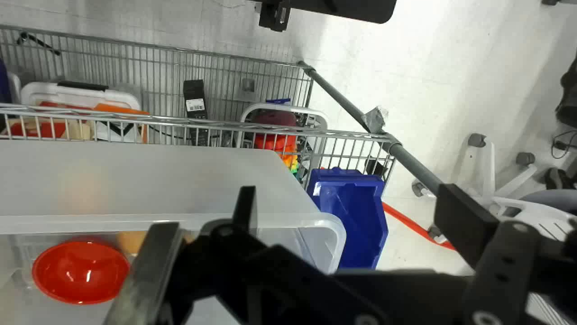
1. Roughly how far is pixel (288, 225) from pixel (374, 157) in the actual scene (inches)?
14.4 inches
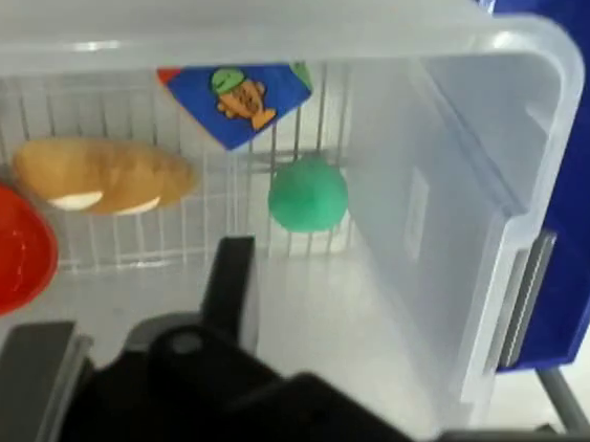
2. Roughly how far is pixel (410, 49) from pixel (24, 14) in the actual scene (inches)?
6.9 inches
